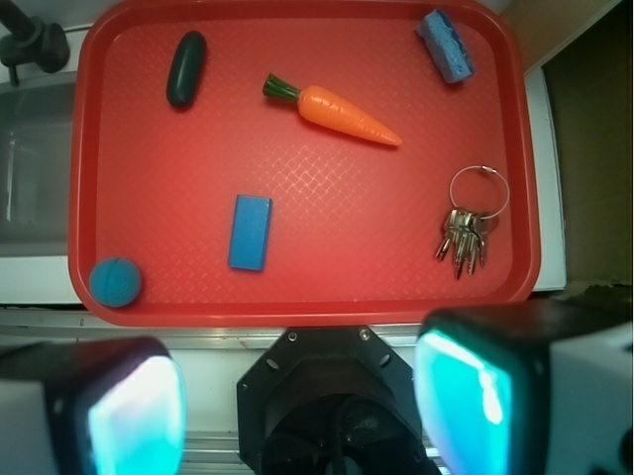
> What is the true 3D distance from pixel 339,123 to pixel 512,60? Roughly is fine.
about 0.18 metres
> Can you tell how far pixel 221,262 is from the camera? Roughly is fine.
about 0.28 metres
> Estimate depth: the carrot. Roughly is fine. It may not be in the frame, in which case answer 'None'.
about 0.27 metres
